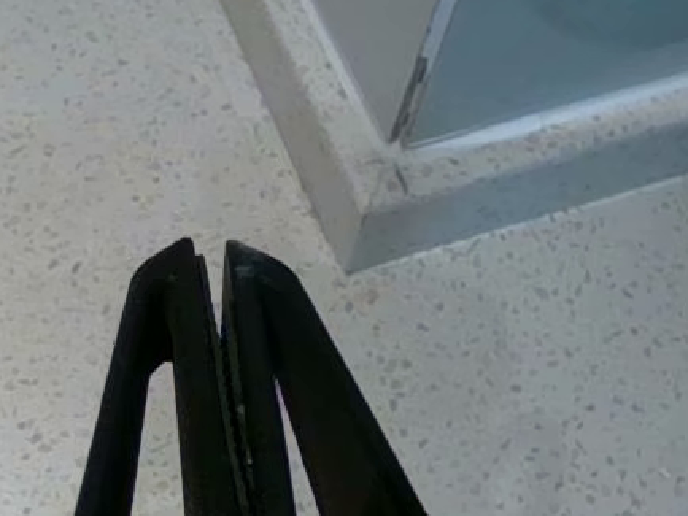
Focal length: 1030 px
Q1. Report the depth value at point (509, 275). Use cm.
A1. Its depth is about 38.4 centimeters.

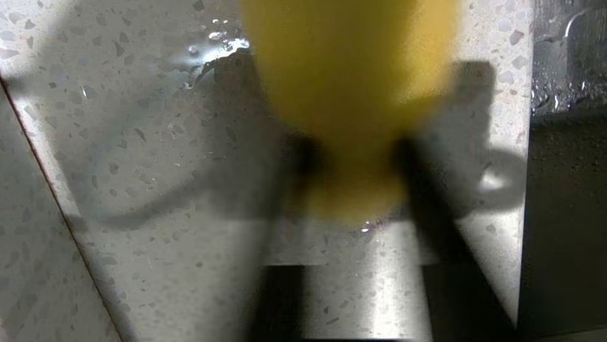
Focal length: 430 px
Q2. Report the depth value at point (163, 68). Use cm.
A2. Its depth is about 12.4 centimeters.

